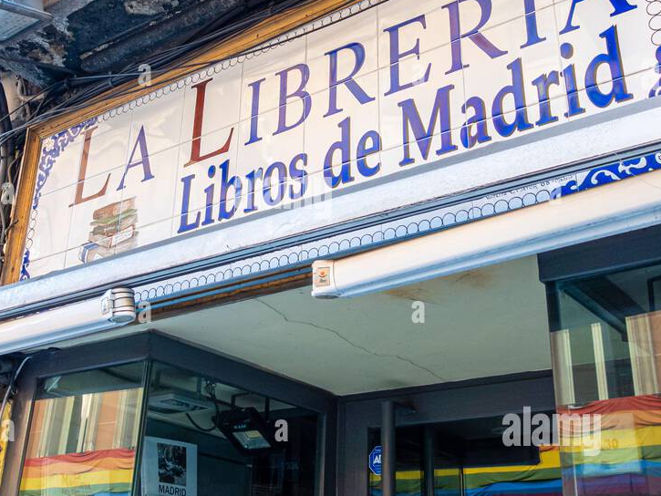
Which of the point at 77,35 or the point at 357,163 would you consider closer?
the point at 357,163

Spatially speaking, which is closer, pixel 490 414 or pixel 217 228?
pixel 217 228

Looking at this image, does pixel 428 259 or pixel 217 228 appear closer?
pixel 428 259

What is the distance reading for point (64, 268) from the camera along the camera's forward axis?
4168mm

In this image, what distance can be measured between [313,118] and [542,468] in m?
2.52

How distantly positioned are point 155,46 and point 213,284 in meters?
1.96

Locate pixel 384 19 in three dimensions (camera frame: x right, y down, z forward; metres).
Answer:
(0.25, -1.07, 3.72)

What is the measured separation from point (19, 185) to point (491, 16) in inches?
121

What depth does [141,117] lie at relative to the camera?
14.7 feet

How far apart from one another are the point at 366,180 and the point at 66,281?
4.85 feet

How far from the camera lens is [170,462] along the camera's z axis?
13.6 feet

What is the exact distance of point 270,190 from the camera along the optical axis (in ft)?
12.2

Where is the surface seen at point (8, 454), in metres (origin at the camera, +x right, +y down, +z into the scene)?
(-1.77, 1.14, 4.26)

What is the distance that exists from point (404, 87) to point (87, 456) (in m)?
2.47

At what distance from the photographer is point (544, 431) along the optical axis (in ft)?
14.8

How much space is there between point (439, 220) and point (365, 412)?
2.33 metres

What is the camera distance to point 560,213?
2506 millimetres

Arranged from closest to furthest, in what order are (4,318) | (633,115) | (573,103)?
(633,115) < (573,103) < (4,318)

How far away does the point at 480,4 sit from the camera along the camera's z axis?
11.3 feet

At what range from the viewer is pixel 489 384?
14.5ft

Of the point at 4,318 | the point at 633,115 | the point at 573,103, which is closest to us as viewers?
the point at 633,115

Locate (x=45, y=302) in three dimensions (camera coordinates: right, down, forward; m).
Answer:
(-1.34, 0.26, 3.65)

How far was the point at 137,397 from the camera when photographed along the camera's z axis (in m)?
4.04
